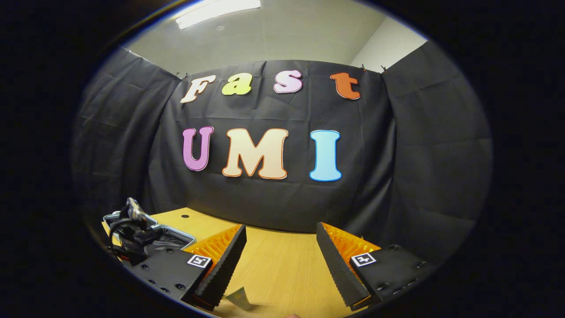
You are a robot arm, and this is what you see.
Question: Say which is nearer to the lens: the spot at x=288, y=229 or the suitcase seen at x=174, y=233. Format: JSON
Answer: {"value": "suitcase seen at x=174, y=233"}

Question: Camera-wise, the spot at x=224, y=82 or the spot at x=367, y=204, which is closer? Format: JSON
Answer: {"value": "spot at x=367, y=204"}

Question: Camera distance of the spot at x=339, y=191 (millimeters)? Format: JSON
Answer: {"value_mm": 702}

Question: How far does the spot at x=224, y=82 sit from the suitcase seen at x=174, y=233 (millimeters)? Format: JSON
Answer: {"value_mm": 1131}

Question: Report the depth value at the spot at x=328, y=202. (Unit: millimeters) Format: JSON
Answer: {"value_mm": 700}

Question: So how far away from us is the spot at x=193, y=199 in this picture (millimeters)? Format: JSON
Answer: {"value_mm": 769}

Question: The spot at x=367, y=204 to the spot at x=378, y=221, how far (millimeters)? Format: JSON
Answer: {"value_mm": 187}

